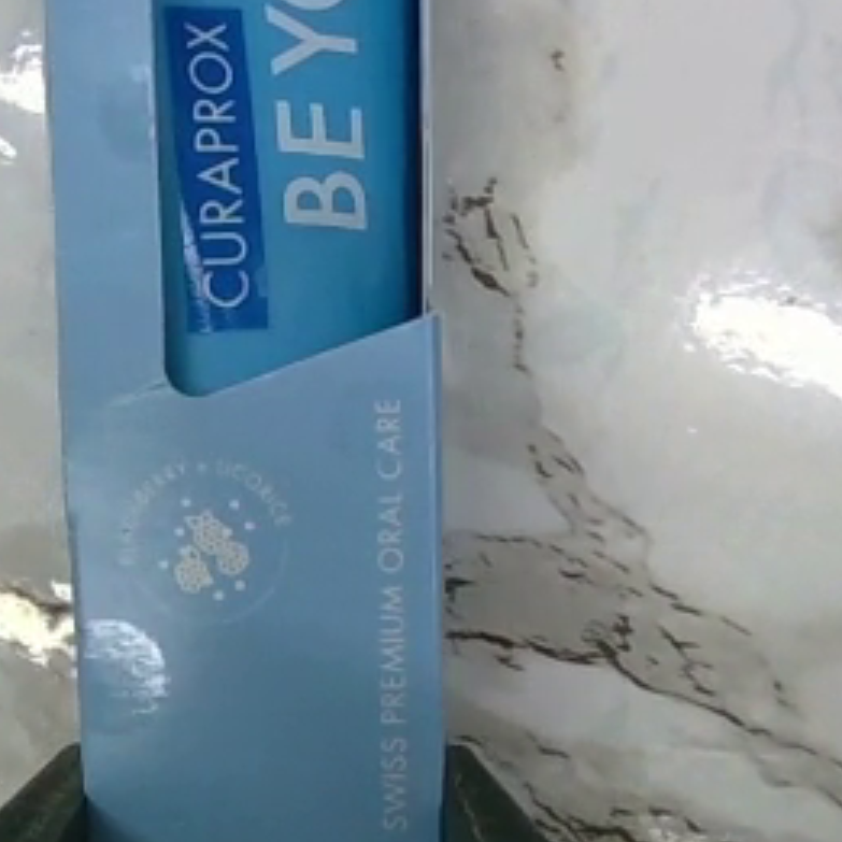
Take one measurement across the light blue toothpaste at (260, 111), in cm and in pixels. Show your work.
Actual span ≈ 2.5 cm
Edge pixels: (159, 113), (417, 110)
Span in the image = sqrt((417 - 159)^2 + (113 - 110)^2) = 258 px
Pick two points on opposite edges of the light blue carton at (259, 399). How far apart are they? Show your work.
Actual span ≈ 3.6 cm
Edge pixels: (62, 408), (436, 392)
Span in the image = sqrt((436 - 62)^2 + (408 - 392)^2) = 374 px
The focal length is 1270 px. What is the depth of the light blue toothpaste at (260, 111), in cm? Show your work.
Distance = focal length * actual span / span in the image = 1270 * 2.5 / 258 = 12.3 cm
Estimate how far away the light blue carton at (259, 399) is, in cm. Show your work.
Distance = focal length * actual span / span in the image = 1270 * 3.6 / 374 = 12.2 cm
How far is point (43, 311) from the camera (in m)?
0.154
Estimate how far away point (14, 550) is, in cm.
15.8
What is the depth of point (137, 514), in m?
0.124
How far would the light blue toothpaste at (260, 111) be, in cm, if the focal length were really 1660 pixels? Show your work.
Distance = focal length * actual span / span in the image = 1660 * 2.5 / 258 = 16.1 cm
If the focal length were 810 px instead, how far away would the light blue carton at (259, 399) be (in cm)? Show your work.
Distance = focal length * actual span / span in the image = 810 * 3.6 / 374 = 7.8 cm
